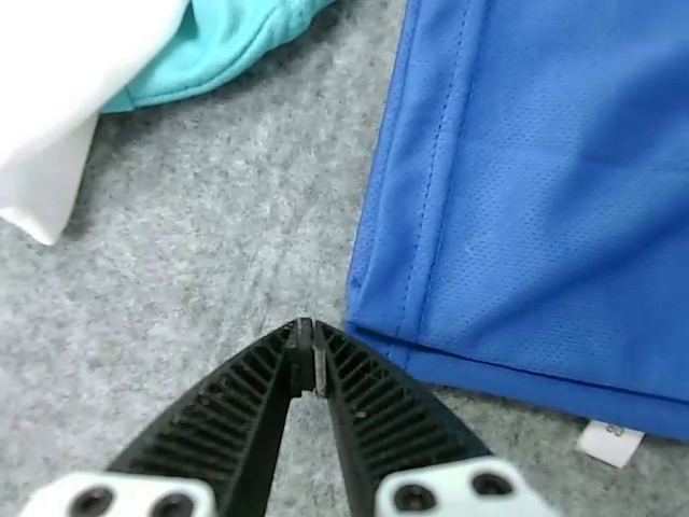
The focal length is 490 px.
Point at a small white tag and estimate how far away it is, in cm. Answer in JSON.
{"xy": [610, 444], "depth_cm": 13.3}
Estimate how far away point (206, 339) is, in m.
0.147
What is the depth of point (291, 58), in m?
0.145
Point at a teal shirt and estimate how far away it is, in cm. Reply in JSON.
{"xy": [221, 38], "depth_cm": 13.1}
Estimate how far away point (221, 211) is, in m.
0.147
